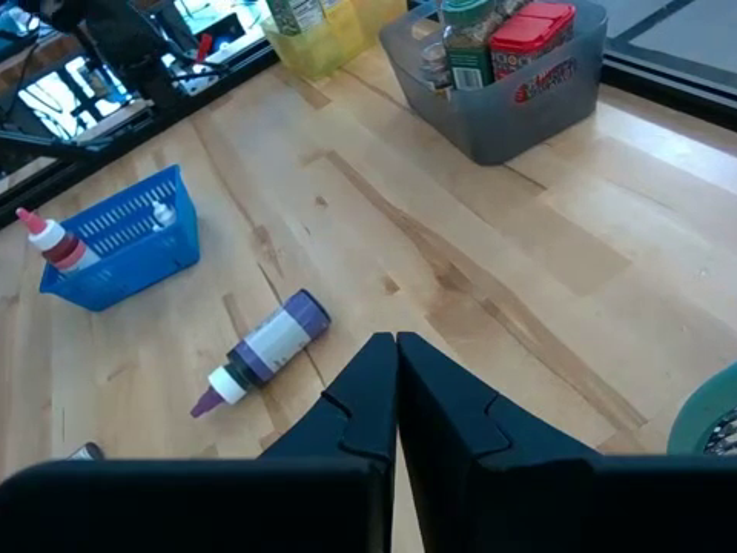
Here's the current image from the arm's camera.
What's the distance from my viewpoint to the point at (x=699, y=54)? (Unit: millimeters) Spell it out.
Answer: One thousand seven hundred eight millimetres.
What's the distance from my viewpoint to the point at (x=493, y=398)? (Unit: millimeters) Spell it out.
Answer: Seventy-four millimetres.
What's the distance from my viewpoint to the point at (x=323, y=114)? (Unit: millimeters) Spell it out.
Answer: Six hundred seven millimetres.
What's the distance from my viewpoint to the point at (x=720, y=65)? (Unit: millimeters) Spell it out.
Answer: One thousand six hundred thirty-six millimetres.
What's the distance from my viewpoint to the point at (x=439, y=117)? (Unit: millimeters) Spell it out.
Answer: Four hundred sixty-six millimetres.
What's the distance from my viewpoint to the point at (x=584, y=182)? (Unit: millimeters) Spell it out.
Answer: Three hundred ninety-four millimetres.
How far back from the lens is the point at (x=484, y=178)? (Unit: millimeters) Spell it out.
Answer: Four hundred thirty-five millimetres.
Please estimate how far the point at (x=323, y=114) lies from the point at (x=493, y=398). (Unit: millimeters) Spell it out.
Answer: Five hundred eighty-one millimetres.
